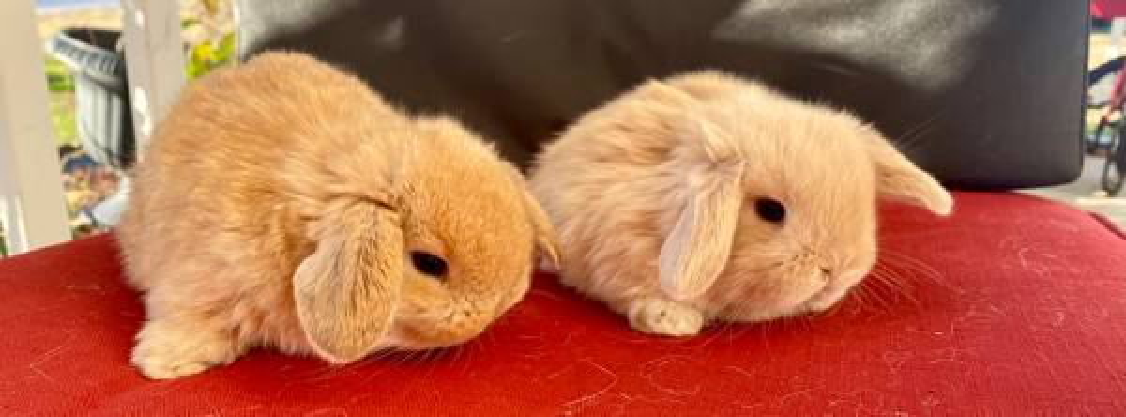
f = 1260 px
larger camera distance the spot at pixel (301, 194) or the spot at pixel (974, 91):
the spot at pixel (974, 91)
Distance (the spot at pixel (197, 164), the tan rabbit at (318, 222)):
6.1 cm
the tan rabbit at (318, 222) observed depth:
42.7 cm
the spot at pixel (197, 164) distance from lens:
45.6 cm
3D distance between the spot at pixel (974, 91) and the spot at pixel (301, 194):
36.2 cm
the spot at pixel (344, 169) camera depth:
43.4 cm
